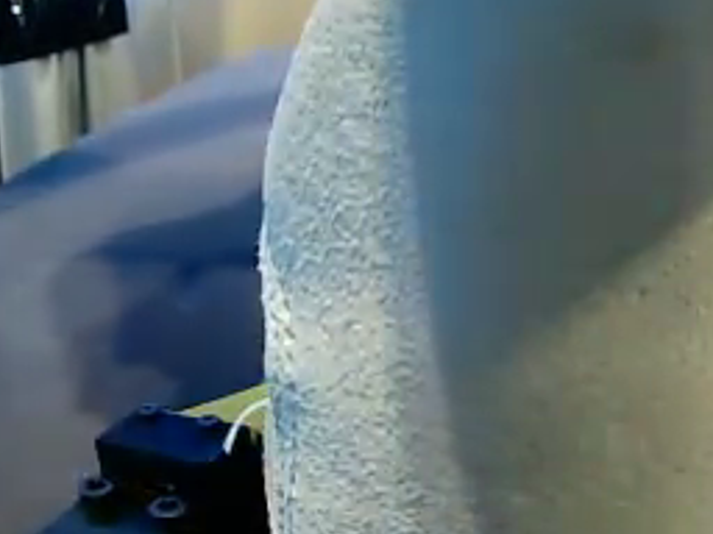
the spot at (x=380, y=120) camera distance: 6 cm
the spot at (x=168, y=6) camera distance: 181 cm
the spot at (x=254, y=12) camera distance: 185 cm
the spot at (x=460, y=271) camera distance: 5 cm
the spot at (x=40, y=426) camera distance: 17 cm
